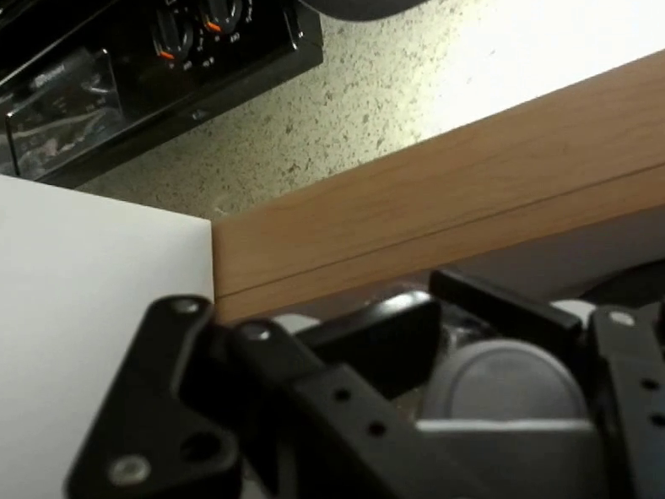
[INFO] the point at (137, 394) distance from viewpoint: 9.9 cm
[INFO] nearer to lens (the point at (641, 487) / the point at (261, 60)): the point at (641, 487)
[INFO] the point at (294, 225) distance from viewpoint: 36.7 cm
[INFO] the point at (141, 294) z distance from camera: 35.0 cm
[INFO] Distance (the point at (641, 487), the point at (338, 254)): 27.2 cm
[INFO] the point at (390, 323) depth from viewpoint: 12.8 cm
